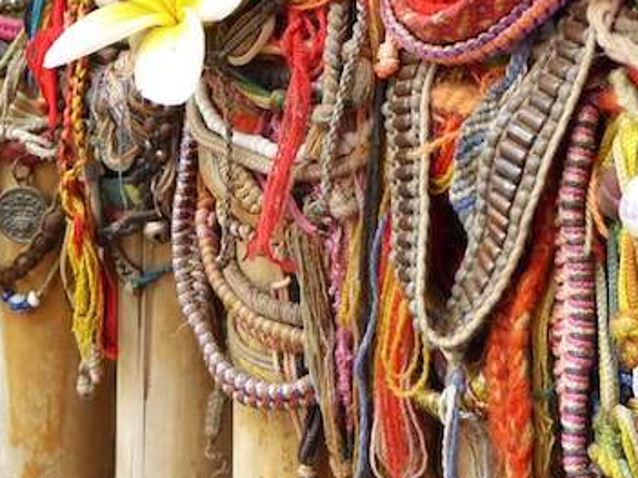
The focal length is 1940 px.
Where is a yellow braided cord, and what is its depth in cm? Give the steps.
Pixel: (633, 251)
Endpoints: (631, 120), (633, 368)
Size in pixels = √((633 - 631)² + (368 - 120)²) = 248 px
Physical size ≈ 6.8 cm
Distance from the camera = focal length · physical size / size in pixels = 1940 · 6.8 / 248 = 53.2 cm
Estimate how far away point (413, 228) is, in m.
0.603
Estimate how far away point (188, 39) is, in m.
0.647
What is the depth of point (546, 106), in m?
0.548
